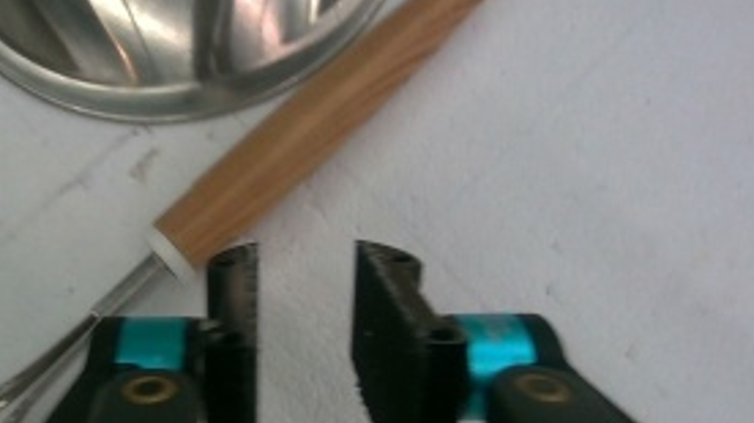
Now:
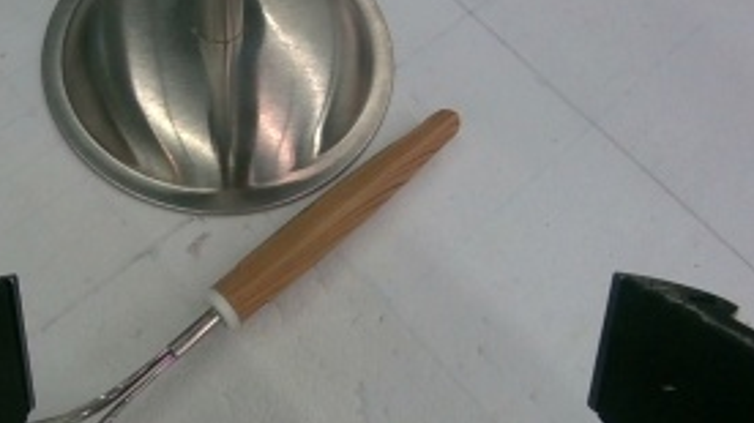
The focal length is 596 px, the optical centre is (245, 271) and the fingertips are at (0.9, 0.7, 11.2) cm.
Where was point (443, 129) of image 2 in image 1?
out of view
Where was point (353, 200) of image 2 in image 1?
[354, 82]
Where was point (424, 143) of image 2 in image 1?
out of view
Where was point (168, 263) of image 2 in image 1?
[105, 193]
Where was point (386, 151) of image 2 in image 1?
[406, 4]
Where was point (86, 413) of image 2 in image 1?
[0, 403]
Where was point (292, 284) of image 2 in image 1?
[274, 210]
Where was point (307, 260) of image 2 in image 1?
[287, 175]
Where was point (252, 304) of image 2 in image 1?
[210, 243]
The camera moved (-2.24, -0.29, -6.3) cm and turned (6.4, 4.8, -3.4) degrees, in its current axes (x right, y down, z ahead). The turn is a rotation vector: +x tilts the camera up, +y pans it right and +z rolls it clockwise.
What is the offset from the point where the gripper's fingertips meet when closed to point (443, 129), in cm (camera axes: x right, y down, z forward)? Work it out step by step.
In image 1: out of view, so can't triangulate
Depth by eye ≈ 23.0 cm
Right of the camera = (x - centre x) * depth / focal length = (443 - 245) * 23.0 / 596 = 7.6 cm
Down from the camera = (y - centre y) * depth / focal length = (129 - 271) * 23.0 / 596 = -5.5 cm
From the fingertips = (right, down, depth) - fingertips = (7.6, -5.5, 23.0) - (0.9, 0.7, 11.2) = (6.7, -6.2, 11.8) cm
Would closing now pinch that exact spot? no
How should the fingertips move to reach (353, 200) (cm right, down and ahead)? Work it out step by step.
In image 1: (354, 82)
Lens distortion: small
Without the rotation = (354, 82) rotated by (-6.4, -4.8, 3.4) degrees = (309, 160)
Parallax in x = 309 - 353 = -44 px
Pixels from centre = 309 - 245 = 64 px
Depth = (focal length * move right - pixels from centre * move ahead) / parallax = (596 * (-2.24) - 64 * (-6.3)) / (-44) = (-1335.04 - (-403.2)) / (-44) = -931.84 / (-44) = 21.2 cm
Right of the camera = (x - centre x) * depth / focal length = (353 - 245) * 21.2 / 596 = 3.8 cm
Down from the camera = (y - centre y) * depth / focal length = (200 - 271) * 21.2 / 596 = -2.5 cm
From the fingertips = (right, down, depth) - fingertips = (3.8, -2.5, 21.2) - (0.9, 0.7, 11.2) = (2.9, -3.2, 10.0) cm
Would closing now pinch that exact spot? no
